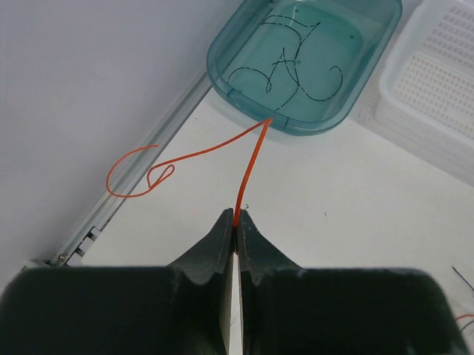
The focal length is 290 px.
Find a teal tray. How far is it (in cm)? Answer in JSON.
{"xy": [293, 62], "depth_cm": 56.3}
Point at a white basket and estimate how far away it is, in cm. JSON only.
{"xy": [426, 79], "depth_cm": 55.4}
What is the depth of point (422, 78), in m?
0.555
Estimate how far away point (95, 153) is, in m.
0.440
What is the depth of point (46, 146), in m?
0.352
